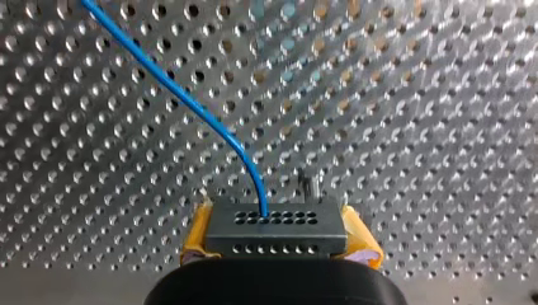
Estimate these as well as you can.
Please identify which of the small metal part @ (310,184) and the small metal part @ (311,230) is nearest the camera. The small metal part @ (311,230) is the nearer one.
